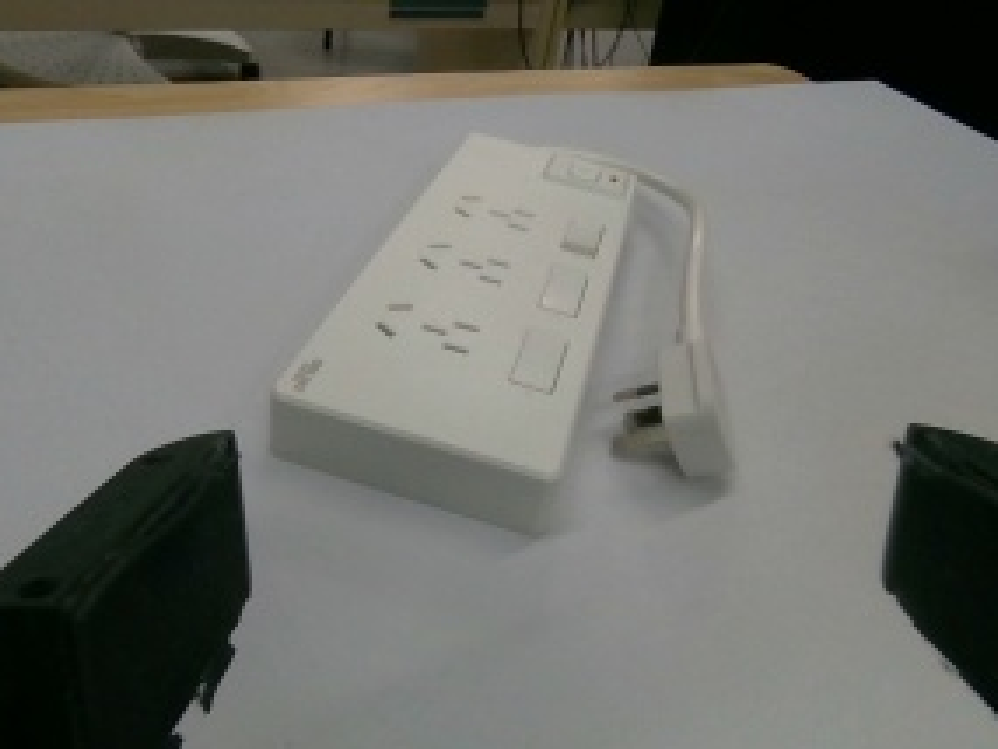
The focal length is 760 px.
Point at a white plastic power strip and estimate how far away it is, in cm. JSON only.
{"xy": [428, 390], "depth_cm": 22.5}
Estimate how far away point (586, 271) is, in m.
0.291
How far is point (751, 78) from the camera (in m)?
0.660
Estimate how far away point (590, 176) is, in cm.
34.7
